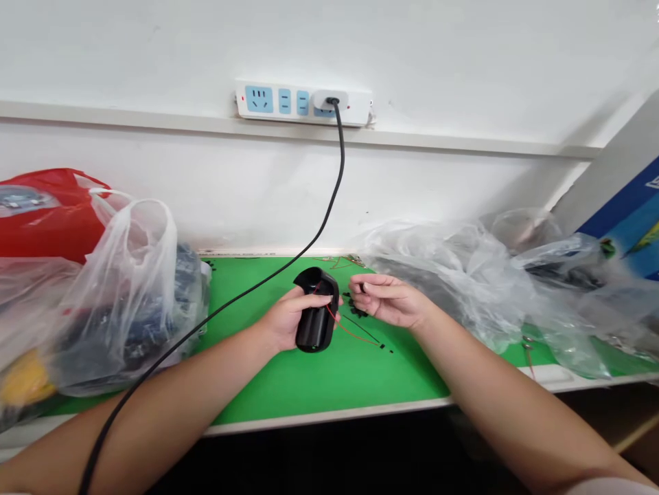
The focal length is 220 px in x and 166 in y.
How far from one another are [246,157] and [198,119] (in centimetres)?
8.5

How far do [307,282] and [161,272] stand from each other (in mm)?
180

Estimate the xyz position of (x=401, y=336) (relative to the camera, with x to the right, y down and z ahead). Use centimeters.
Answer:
(11.7, 19.2, 35.3)

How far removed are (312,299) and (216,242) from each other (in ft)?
1.144

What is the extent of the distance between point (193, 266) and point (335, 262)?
295 mm

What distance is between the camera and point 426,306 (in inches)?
12.15

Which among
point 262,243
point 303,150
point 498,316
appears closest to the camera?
point 498,316

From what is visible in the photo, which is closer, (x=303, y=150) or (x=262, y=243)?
(x=303, y=150)

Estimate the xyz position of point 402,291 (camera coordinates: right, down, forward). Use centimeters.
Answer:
(10.1, 8.2, 29.9)

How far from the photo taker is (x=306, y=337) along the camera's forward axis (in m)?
0.271

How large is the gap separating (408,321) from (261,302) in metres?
0.255

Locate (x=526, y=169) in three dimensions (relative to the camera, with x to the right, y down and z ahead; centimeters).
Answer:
(40.7, -21.3, 45.2)

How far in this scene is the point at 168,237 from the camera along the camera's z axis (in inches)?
8.96

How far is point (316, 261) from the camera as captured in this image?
53.5 cm

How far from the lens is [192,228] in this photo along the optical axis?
0.471 meters

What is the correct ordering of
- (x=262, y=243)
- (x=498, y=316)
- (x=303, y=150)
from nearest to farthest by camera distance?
(x=498, y=316) < (x=303, y=150) < (x=262, y=243)

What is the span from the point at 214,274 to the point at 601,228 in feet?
2.540

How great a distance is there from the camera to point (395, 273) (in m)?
0.489

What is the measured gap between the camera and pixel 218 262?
496 millimetres

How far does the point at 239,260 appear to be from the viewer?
1.677ft

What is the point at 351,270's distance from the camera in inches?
19.70
